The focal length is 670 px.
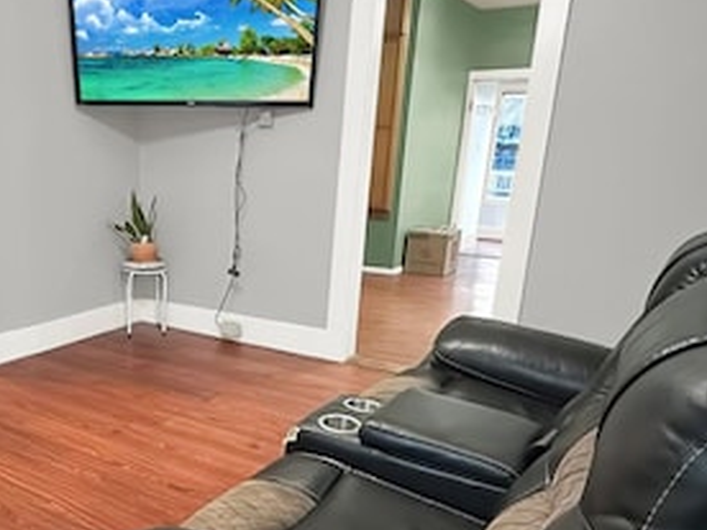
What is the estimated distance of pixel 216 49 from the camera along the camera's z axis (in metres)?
3.67

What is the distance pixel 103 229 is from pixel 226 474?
7.21 ft

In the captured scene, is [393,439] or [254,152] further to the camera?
[254,152]

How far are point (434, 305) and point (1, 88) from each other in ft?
11.6

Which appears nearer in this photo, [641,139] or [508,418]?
[508,418]

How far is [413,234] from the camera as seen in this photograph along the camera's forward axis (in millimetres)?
6849

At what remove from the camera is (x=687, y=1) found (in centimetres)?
320

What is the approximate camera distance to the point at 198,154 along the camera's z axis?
4.11 metres

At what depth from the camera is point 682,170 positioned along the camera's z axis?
3242mm

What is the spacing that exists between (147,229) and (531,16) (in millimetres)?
5172

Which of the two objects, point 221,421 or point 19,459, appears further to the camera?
point 221,421

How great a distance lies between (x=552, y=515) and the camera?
108 centimetres

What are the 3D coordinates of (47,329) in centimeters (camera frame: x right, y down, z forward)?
(-181, 37, 367)

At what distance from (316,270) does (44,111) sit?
5.79 ft

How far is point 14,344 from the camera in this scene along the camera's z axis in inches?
135

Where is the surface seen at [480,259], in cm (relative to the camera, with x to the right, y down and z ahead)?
(124, 0, 793)

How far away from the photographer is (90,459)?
7.92ft

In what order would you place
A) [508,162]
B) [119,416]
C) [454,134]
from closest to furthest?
1. [119,416]
2. [454,134]
3. [508,162]

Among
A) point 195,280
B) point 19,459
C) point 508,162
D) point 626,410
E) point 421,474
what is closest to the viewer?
point 626,410

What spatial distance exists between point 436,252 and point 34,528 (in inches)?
208

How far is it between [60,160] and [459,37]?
15.8 feet

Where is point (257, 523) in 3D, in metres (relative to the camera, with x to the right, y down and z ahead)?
(-0.20, 0.53, 1.31)

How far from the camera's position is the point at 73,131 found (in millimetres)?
3747
